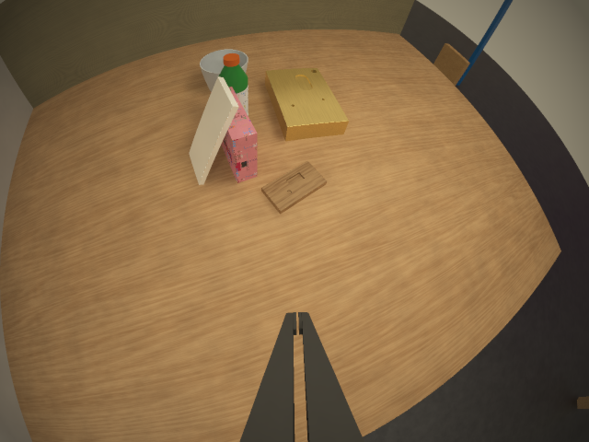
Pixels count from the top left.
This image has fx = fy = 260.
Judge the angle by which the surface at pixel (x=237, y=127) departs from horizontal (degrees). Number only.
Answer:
0
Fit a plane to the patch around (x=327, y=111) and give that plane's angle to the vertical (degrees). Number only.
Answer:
90
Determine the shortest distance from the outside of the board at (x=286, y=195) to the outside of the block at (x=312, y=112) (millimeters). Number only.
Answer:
67
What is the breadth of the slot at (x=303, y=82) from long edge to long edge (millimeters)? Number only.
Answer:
32
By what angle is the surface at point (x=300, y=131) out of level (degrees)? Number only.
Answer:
90
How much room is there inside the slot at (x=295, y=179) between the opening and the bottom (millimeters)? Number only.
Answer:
5
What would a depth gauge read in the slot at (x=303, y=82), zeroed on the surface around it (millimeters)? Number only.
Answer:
5
